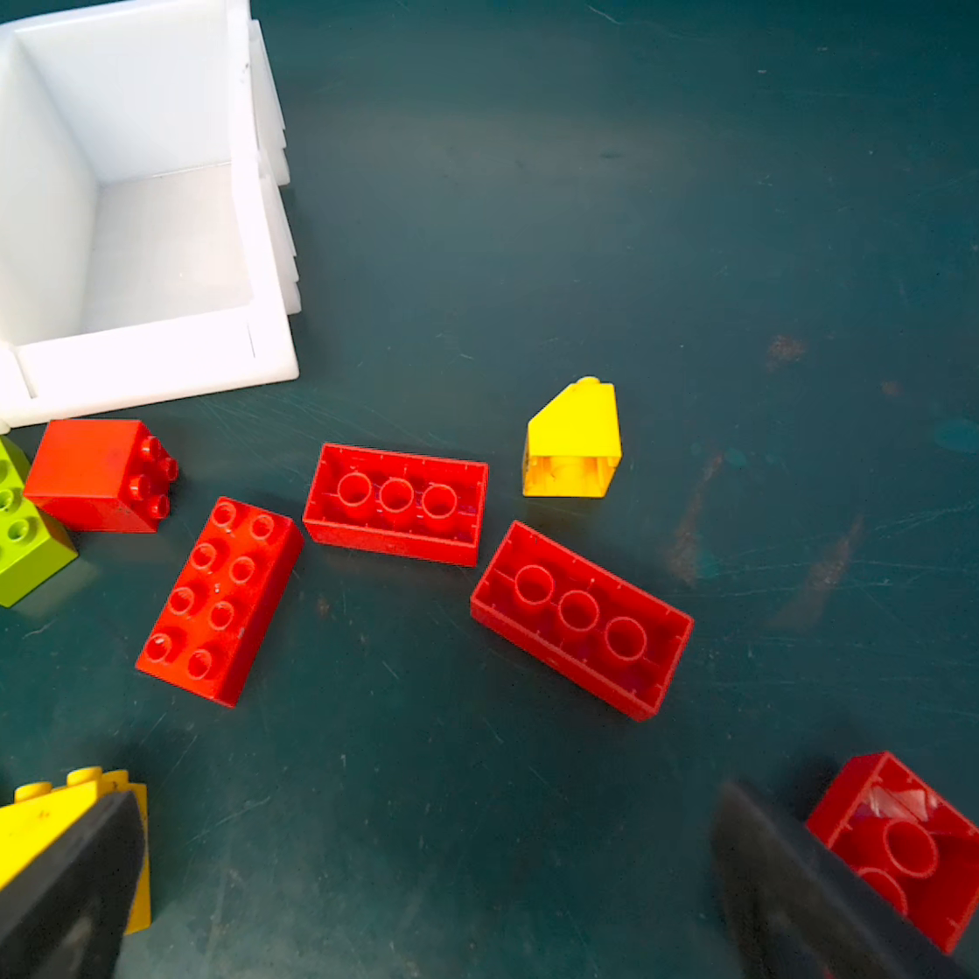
> Which direction, right or left, in the camera's frame, would you tell someone to slide the gripper so it sits level with the eight-stud green brick at (14,548) side to side?
(A) right (B) left
B
> Held up as a printed transparency and seen from its reverse side, which side of the yellow brick at (26,825) would the red lego at (597,628) be on, right or left?
(A) left (B) right
A
> To slide the eight-stud green brick at (14,548) toward the centre of the photo, which side of it should I push, left or right?
(A) right (B) left
B
> If a scanner read the photo column by column starting from the right, which would it reach first: the red lego at (597,628) or the yellow brick at (26,825)?
(A) the red lego (B) the yellow brick
A
